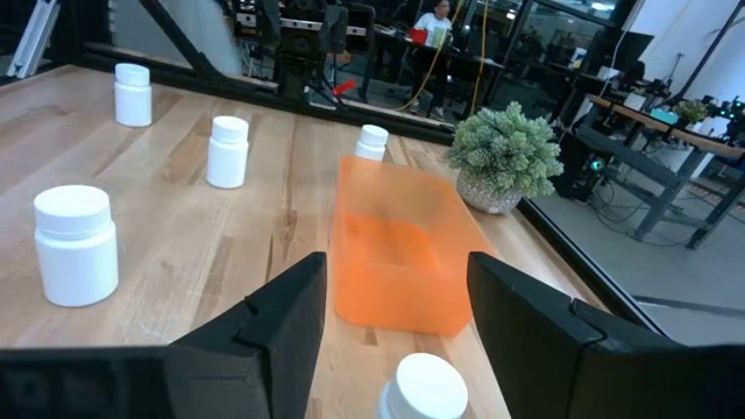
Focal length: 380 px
**Question:** compared to the white cap located at [133, 75], is the bottle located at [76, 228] closer to or farther from the camera?
**Answer:** closer

**Question:** Using the white cap located at [133, 75] as the origin, is the bottle up or down along the image's vertical axis?
**Answer:** down

**Question:** To be centred horizontally in the shot, must the bottle move to the right or to the left?
**Answer:** right

**Question:** Tell me: right or left, which way does the white cap located at [133, 75] have to move to be centred across the width of the photo?
**Answer:** right

